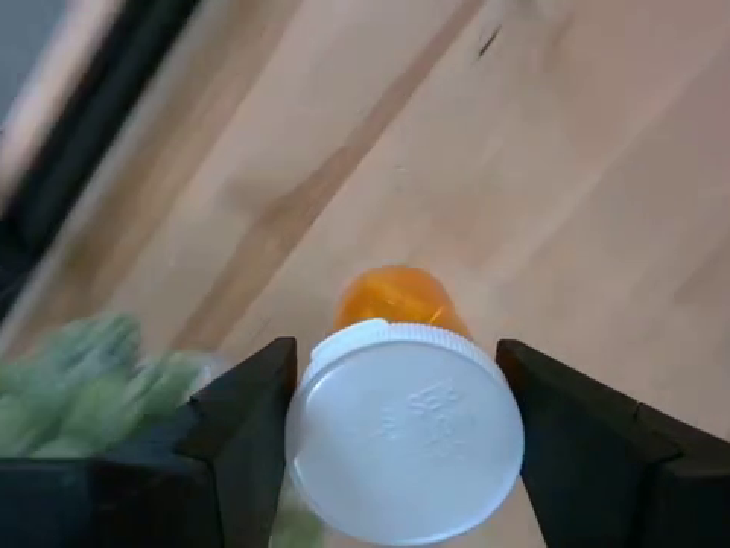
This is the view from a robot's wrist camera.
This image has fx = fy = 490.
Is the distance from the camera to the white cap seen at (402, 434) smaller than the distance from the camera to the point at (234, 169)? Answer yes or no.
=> yes
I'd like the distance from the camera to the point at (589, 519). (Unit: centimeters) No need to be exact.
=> Somewhere near 7cm.
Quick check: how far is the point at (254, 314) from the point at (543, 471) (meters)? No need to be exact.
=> Roughly 0.17m in a straight line.
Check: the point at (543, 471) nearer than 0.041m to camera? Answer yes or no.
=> no
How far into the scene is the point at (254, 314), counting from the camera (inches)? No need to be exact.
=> Approximately 9in.
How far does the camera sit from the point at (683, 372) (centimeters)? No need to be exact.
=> Its depth is about 23cm.
